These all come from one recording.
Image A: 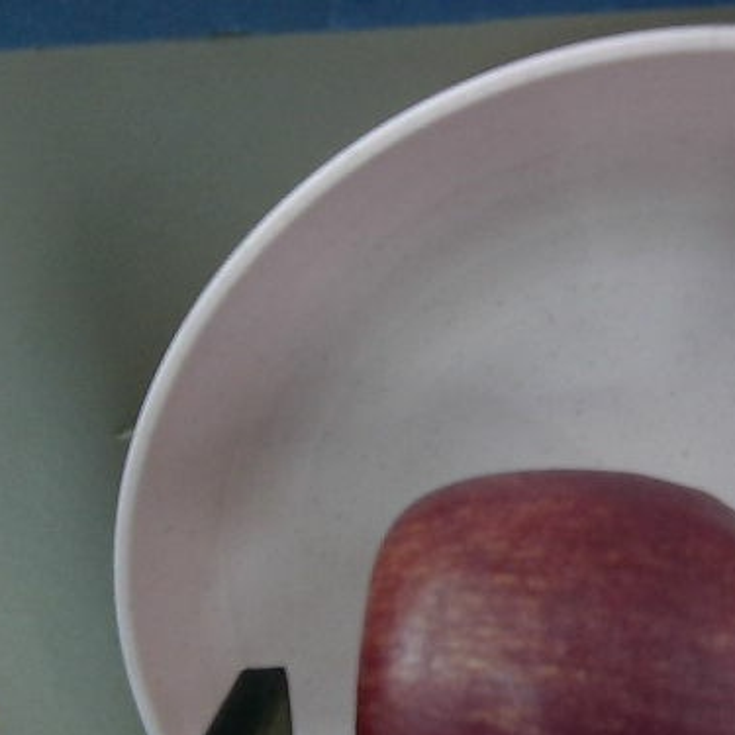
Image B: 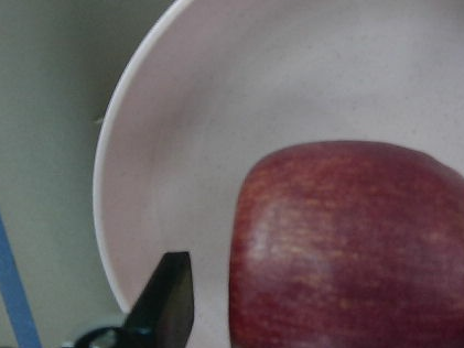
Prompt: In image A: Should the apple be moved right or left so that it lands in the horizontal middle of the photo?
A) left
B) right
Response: A

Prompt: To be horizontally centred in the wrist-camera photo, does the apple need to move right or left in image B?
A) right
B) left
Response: B

